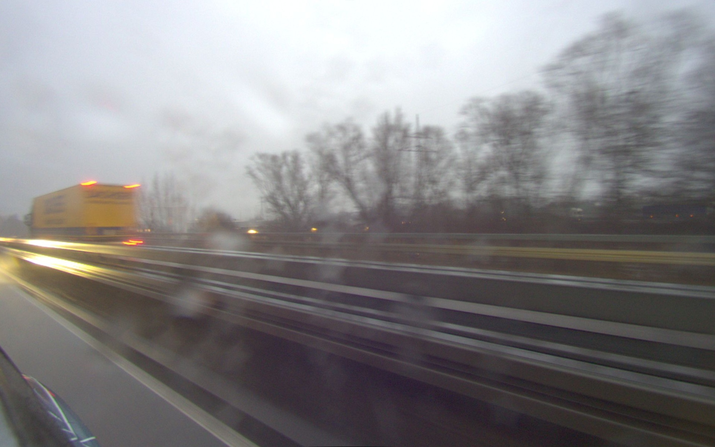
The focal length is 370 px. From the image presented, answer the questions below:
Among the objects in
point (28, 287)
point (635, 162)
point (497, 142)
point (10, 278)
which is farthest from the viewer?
point (497, 142)

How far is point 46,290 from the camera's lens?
8685 millimetres

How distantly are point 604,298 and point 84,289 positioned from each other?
1318 cm

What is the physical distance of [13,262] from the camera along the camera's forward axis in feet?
51.3

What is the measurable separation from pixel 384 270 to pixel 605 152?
63.7 feet

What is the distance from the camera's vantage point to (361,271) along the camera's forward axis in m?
12.3

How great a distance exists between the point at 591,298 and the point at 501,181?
24.6m

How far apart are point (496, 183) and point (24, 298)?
3283 cm

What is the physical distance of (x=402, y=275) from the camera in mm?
11027

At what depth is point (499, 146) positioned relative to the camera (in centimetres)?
3469

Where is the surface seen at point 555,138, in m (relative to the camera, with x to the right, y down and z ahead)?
(16.55, -6.66, 30.17)

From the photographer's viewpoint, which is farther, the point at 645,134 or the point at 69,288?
the point at 645,134

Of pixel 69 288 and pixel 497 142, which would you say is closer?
pixel 69 288

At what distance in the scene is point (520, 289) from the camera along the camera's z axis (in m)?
11.7

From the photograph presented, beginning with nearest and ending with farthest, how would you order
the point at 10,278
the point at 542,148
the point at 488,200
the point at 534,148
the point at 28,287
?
1. the point at 28,287
2. the point at 10,278
3. the point at 488,200
4. the point at 542,148
5. the point at 534,148

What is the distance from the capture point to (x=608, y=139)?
76.5 ft

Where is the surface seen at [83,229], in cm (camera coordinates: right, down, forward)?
(-1300, 34, 1799)

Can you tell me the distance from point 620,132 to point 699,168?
973 cm

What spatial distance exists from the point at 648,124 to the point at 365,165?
27.3m

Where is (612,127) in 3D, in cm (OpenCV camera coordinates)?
(1630, -576, 2329)

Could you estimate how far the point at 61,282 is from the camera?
935cm

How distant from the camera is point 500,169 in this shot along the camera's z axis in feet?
106

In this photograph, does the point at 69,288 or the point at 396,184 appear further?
the point at 396,184
